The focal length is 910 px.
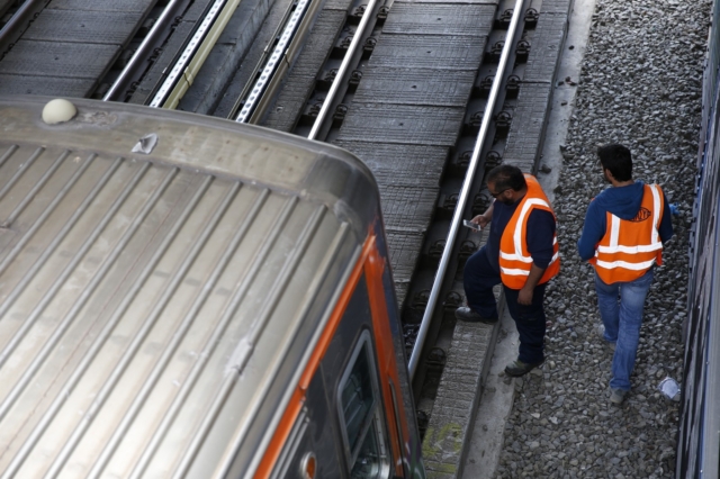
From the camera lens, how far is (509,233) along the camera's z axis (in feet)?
18.9

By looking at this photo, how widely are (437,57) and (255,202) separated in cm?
617

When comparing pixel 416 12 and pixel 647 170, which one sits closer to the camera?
pixel 647 170

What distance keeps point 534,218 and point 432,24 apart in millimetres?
4709

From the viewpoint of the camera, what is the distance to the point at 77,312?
10.4 feet

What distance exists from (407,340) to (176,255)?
3.78 meters

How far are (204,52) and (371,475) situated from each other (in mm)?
6502

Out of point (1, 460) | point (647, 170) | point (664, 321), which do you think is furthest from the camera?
point (647, 170)

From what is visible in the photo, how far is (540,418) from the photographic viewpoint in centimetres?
637

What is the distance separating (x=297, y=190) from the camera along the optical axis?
358 centimetres

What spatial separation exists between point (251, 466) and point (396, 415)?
1.46 m

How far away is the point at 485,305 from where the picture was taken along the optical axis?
675 cm

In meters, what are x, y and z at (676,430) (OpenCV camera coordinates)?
(2.14, 1.29, 6.12)

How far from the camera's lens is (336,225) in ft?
11.5

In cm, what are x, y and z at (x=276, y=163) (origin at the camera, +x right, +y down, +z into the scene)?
(-34, -31, 368)

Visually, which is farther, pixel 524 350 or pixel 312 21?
pixel 312 21

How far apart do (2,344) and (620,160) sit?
371 cm

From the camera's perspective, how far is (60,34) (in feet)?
33.6

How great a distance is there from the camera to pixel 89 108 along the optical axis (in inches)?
158

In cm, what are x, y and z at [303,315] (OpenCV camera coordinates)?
(-20, 27, 321)

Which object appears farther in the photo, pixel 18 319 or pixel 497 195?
pixel 497 195

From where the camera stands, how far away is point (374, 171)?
812 centimetres

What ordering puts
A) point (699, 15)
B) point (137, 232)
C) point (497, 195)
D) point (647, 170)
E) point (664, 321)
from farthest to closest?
point (699, 15)
point (647, 170)
point (664, 321)
point (497, 195)
point (137, 232)
